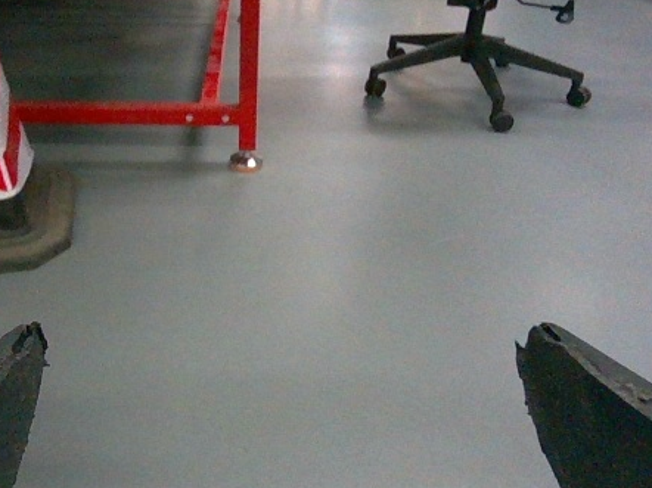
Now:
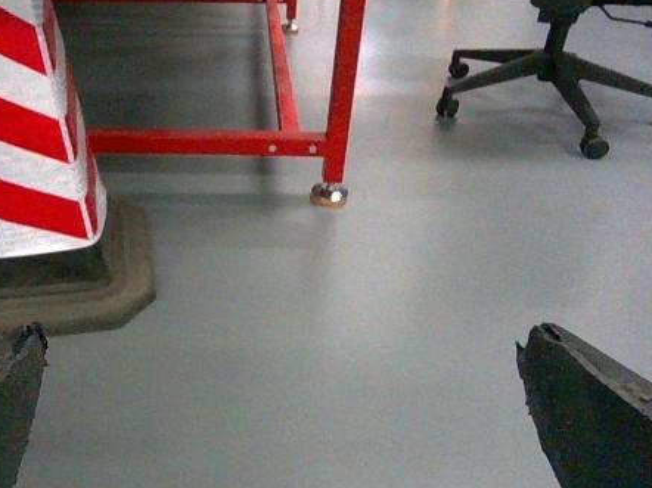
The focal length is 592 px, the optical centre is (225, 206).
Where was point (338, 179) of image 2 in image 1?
[252, 146]
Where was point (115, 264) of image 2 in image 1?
[37, 217]
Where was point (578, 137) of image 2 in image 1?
[489, 113]
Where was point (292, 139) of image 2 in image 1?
[207, 109]
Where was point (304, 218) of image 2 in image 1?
[221, 182]
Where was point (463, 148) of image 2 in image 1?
[384, 123]
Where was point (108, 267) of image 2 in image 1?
[29, 219]
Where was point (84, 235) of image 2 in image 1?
[4, 187]
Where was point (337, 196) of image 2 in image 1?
[252, 163]
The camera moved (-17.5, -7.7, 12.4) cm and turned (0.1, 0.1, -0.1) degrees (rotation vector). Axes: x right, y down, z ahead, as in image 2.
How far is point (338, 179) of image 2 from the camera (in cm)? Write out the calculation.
In image 1: (252, 146)
Lens distortion: small
Corrected for the turn = (252, 146) rotated by (-0.1, -0.1, 0.1) degrees = (251, 147)
Disparity in x = 251 - 338 = -87 px
Pixels from centre = 251 - 225 = 26 px
Depth = (focal length * move right - pixels from centre * move ahead) / disparity = (592 * (-17.5) - 26 * 12.4) / (-87) = (-10360 - 322.4) / (-87) = -10682.4 / (-87) = 122.8 cm
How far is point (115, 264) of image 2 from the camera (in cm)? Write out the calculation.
In image 1: (37, 217)
Lens distortion: small
Corrected for the turn = (37, 217) rotated by (-0.1, -0.1, 0.1) degrees = (36, 218)
Disparity in x = 36 - 115 = -79 px
Pixels from centre = 36 - 225 = -189 px
Depth = (focal length * move right - pixels from centre * move ahead) / disparity = (592 * (-17.5) - (-189) * 12.4) / (-79) = (-10360 - (-2343.6)) / (-79) = -8016.4 / (-79) = 101.5 cm
